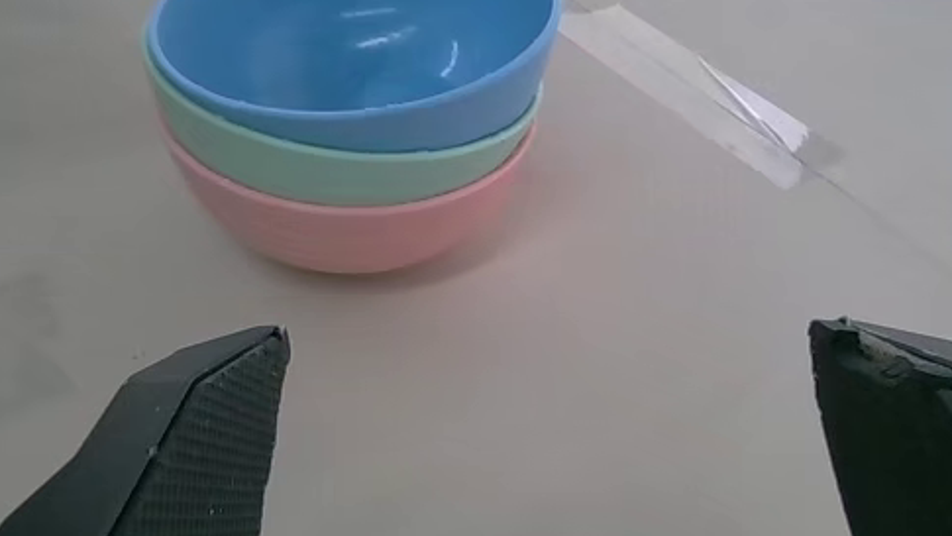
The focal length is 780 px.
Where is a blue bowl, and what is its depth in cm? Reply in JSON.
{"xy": [366, 34], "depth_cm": 31.4}
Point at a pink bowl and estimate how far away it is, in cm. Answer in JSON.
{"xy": [354, 240], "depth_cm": 24.1}
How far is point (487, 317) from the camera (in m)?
0.276
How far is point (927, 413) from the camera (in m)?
0.074
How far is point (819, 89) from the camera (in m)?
0.423
